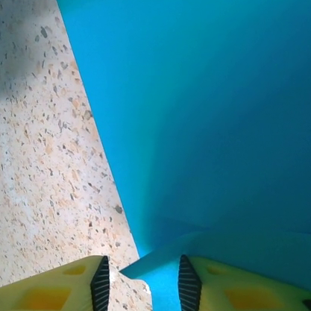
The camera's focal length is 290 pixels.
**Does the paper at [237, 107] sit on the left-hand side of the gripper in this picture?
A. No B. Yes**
A

